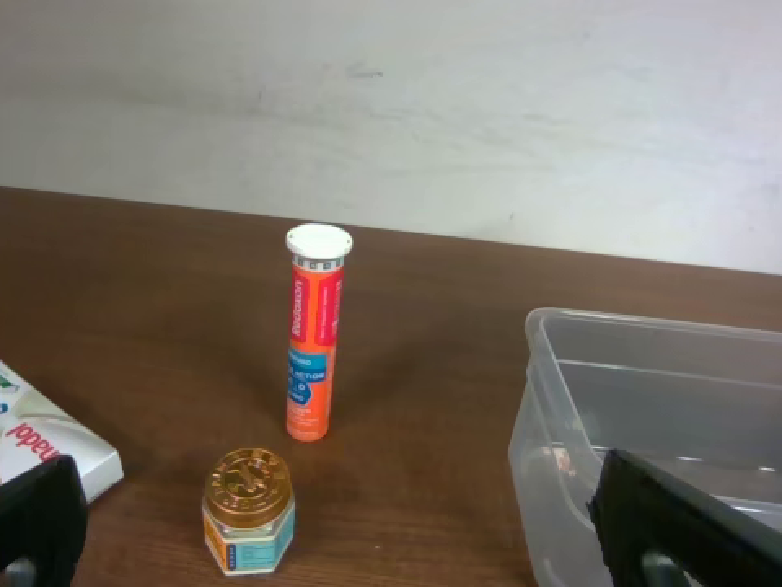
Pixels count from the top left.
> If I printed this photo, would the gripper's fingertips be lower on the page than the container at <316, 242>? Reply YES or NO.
YES
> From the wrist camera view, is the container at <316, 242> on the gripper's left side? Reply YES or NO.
YES
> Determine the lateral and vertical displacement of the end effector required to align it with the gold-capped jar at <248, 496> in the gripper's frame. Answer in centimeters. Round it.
left: 4 centimeters, down: 11 centimeters
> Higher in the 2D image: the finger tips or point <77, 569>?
the finger tips
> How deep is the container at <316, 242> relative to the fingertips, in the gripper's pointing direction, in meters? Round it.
0.19 meters
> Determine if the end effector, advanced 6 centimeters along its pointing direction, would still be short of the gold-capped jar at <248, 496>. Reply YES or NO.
YES
